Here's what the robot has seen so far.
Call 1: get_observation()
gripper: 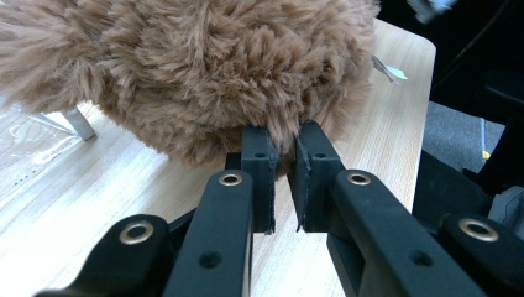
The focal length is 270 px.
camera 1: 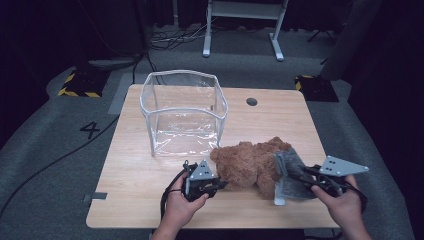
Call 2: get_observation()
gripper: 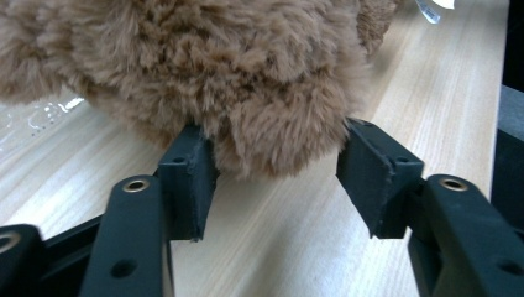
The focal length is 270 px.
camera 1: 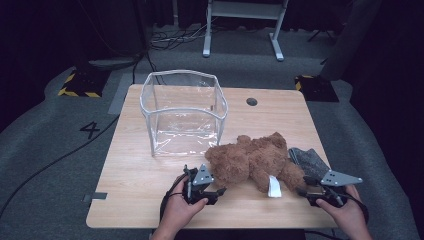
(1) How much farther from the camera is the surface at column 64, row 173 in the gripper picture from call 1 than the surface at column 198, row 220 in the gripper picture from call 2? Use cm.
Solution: 9.9 centimeters
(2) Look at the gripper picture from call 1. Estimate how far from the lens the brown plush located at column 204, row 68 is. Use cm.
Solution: Roughly 9.2 centimeters
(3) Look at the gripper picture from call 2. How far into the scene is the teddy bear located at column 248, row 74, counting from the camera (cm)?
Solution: Roughly 8.5 centimeters
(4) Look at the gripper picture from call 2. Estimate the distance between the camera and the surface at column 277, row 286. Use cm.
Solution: Roughly 12.4 centimeters
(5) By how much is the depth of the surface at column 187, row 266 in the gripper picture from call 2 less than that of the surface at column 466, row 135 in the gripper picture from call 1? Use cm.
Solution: 116.7 centimeters
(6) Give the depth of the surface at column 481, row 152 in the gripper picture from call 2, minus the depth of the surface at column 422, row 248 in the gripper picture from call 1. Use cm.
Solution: 12.9 centimeters
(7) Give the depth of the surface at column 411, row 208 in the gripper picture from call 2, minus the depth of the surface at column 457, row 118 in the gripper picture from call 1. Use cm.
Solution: -128.5 centimeters
